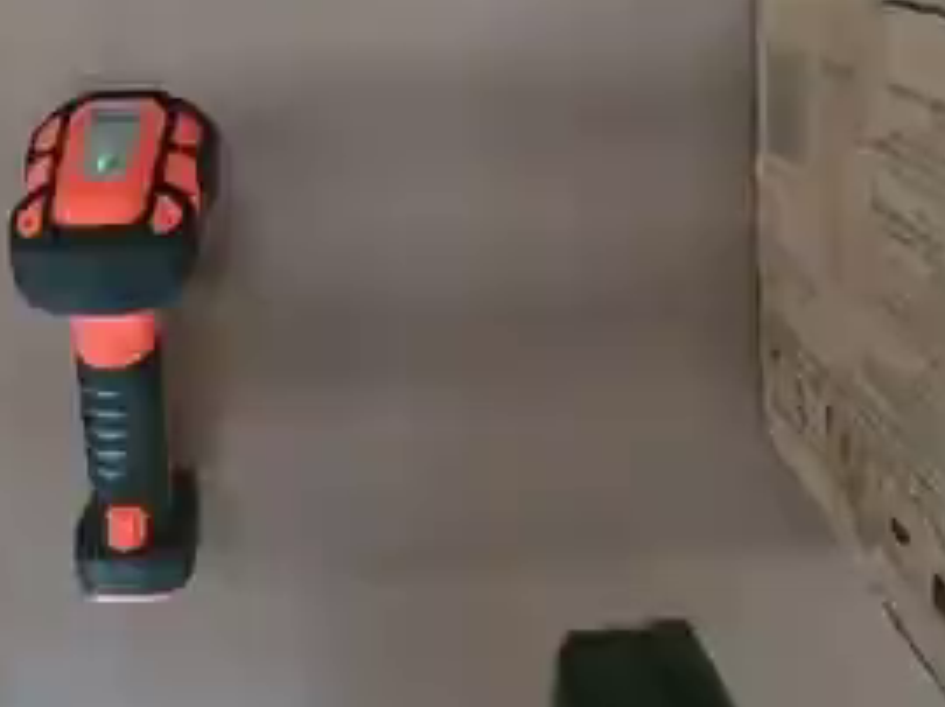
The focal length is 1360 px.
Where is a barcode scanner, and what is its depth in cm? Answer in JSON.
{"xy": [120, 166], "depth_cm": 51.3}
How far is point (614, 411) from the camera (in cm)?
59.5
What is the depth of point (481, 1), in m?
0.552
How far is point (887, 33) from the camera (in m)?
0.402
